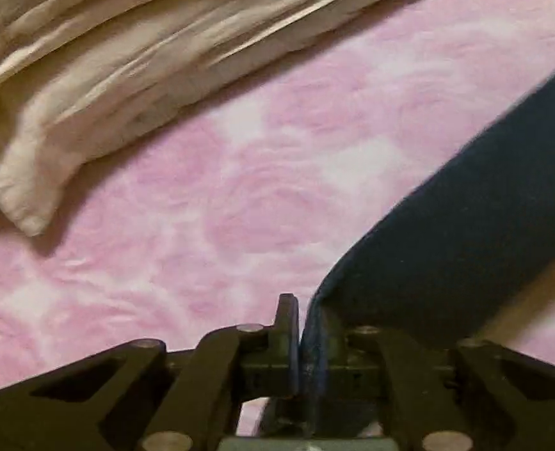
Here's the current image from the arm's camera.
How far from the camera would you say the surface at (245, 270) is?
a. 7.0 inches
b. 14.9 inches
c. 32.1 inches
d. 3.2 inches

b

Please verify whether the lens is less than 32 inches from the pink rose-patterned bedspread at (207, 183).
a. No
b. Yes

b

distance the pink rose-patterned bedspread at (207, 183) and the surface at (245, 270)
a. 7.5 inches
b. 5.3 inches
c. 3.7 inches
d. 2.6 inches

c

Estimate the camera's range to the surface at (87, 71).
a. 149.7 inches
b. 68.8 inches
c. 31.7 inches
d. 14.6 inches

d

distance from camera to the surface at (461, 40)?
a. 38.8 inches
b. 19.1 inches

b

